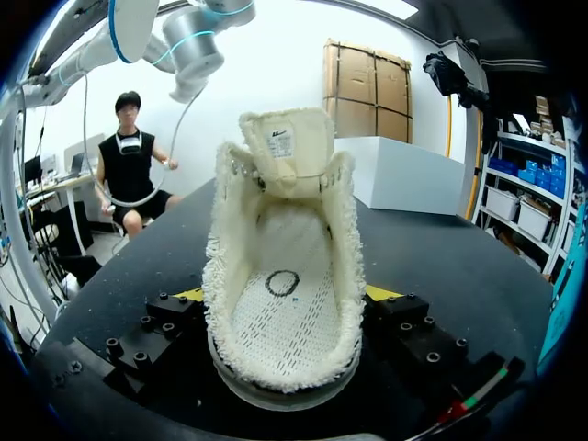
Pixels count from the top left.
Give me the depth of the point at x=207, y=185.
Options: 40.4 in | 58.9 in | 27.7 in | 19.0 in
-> 19.0 in
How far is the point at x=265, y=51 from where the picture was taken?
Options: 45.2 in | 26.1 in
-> 45.2 in
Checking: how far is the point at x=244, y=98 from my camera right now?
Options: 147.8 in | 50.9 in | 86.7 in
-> 50.9 in
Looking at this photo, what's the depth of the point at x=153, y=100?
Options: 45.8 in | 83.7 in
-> 45.8 in
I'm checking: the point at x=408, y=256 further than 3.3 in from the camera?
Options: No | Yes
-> Yes
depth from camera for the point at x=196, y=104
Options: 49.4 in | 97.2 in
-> 49.4 in
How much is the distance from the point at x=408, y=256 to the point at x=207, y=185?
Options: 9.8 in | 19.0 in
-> 19.0 in
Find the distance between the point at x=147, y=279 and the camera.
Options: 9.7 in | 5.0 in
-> 5.0 in
